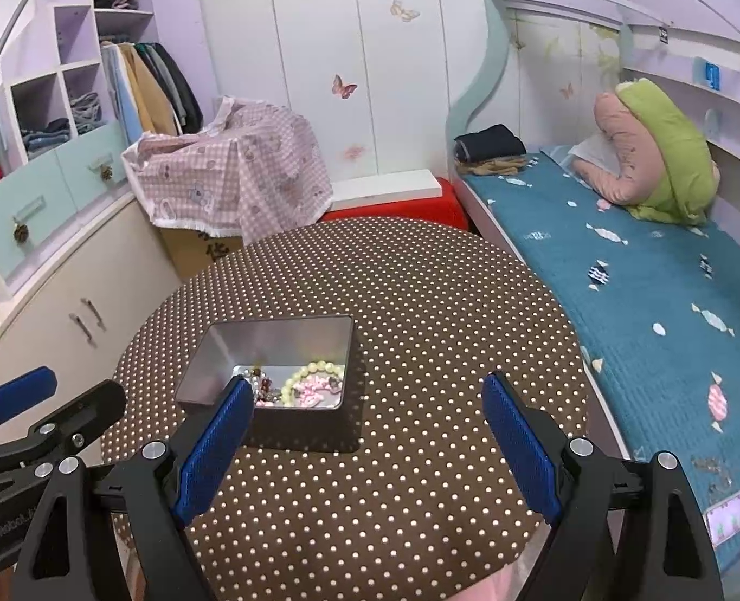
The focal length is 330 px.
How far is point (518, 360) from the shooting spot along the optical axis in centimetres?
29.6

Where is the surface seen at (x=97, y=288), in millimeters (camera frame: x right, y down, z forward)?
(-801, -33, 747)

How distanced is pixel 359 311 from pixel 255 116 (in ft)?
4.147

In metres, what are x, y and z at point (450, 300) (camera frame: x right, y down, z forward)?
(0.092, 0.000, 0.375)

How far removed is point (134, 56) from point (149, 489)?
5.044ft

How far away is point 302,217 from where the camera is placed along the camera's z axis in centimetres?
133.4

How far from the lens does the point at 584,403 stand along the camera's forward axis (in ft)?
0.797

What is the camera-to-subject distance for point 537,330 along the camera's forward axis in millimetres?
319

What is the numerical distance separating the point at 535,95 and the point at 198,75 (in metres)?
1.727

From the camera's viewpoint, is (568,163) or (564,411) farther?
(568,163)

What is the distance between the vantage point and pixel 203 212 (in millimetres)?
974

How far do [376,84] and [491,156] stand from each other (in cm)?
65.7

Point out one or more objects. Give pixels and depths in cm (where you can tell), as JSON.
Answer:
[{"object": "bracelet", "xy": [315, 370]}, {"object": "tin", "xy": [218, 362], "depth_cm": 29.9}]

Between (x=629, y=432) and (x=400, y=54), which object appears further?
(x=400, y=54)

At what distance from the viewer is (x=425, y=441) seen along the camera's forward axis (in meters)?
0.250

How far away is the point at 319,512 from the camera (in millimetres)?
212

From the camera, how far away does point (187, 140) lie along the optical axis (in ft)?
3.485
